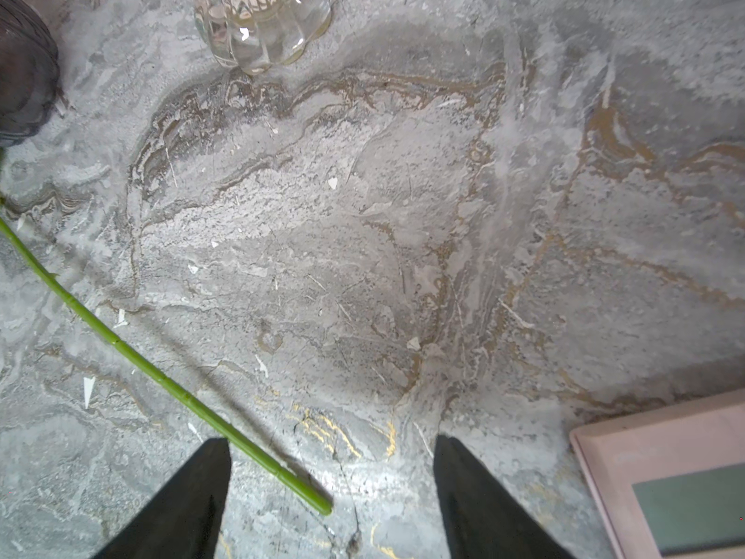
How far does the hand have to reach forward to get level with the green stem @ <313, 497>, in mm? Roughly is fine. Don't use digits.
Twenty-eight millimetres
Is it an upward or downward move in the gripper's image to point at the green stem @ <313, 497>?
Down
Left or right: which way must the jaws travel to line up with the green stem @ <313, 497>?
Left
